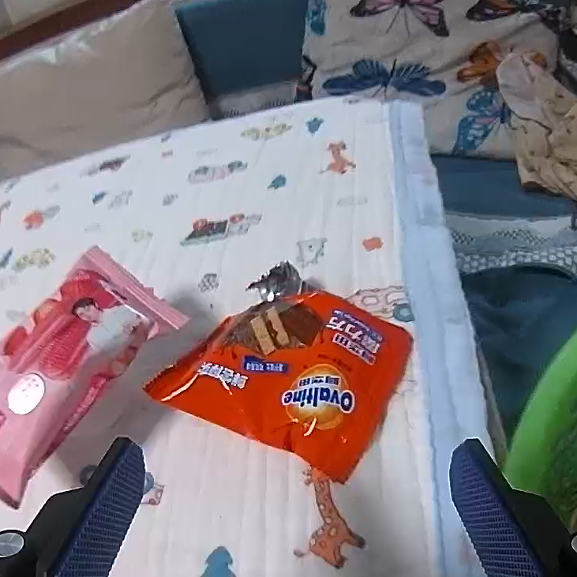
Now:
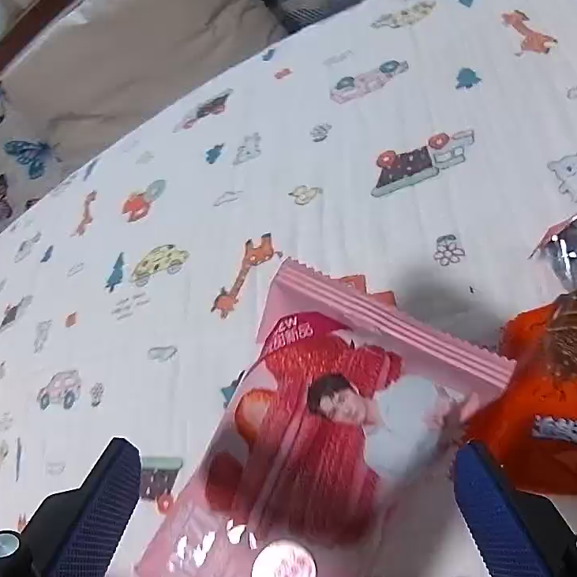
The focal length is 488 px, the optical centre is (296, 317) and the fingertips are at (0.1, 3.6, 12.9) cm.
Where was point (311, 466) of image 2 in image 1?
[60, 337]
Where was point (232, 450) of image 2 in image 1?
[26, 325]
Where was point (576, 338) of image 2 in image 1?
[244, 326]
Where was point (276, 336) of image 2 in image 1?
[71, 277]
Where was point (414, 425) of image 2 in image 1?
[116, 326]
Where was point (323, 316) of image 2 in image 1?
[98, 273]
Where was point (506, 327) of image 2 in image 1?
[222, 330]
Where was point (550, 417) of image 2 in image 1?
[210, 363]
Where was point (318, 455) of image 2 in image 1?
[65, 333]
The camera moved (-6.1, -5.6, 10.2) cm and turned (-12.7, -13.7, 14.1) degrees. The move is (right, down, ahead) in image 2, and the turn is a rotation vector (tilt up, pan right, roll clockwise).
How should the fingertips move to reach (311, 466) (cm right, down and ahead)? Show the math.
Match in image 1: (60, 337)
Lens distortion: large, but it mostly cancels out here
With the camera's turn undone = (60, 337) rotated by (12.7, 13.7, -14.1) degrees = (188, 271)
Disparity in y = 271 − 466 = -195 px
Pixels from centre = 271 − 317 = -46 px
Depth = (focal length × move down − pixels from centre × move ahead) / disparity = (488 × (-5.6) − (-46) × 10.2) / (-195) = (-2732.8 − (-469.2)) / (-195) = -2263.6 / (-195) = 11.6 cm
Right of the camera = (x − centre x) × depth / focal length = (311 − 296) × 11.6 / 488 = 0.4 cm
Down from the camera = (y − centre y) × depth / focal length = (466 − 317) × 11.6 / 488 = 3.5 cm
Offset = (right, down, depth) − fingertips = (0.4, 3.5, 11.6) − (0.1, 3.6, 12.9) = (0.3, -0.1, -1.3) cm
Between the fingers? yes
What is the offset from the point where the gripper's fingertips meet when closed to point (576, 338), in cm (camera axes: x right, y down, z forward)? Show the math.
Match in image 1: (244, 326)
Lens distortion: too large to triangulate
Depth ≈ 13.6 cm
Right of the camera ≈ 8.9 cm
Down from the camera ≈ 0.6 cm
Offset = (right, down, depth) − fingertips = (8.9, 0.6, 13.6) − (0.1, 3.6, 12.9) = (8.8, -3.0, 0.7) cm
Between the fingers? no
